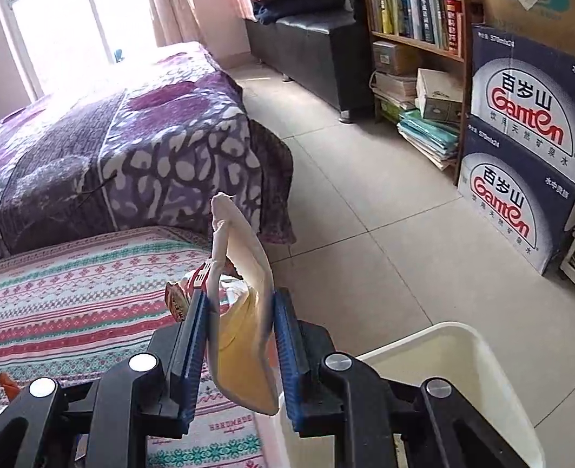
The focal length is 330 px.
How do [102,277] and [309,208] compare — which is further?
[309,208]

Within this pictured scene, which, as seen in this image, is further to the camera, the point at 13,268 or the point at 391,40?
the point at 391,40

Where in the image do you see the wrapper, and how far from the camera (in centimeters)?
(243, 341), 11.8 centimeters

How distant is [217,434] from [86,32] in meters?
2.704

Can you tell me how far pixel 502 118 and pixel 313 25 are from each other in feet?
2.676

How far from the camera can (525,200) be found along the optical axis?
608 millimetres

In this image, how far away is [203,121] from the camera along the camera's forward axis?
56.1 cm

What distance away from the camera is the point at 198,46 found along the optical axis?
1.362 meters

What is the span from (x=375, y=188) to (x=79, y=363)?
835mm

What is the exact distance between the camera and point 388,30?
927 mm

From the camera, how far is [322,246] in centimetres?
78.8

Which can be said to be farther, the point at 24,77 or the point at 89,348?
the point at 24,77

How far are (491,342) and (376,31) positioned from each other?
0.995 metres

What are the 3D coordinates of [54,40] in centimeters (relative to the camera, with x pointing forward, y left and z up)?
(174.8, 172.4, 147.5)

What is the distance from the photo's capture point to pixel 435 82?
0.823m

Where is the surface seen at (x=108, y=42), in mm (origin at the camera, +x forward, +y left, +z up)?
(1936, 1300, 1442)

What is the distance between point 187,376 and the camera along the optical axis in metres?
0.074

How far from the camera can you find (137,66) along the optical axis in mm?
1207
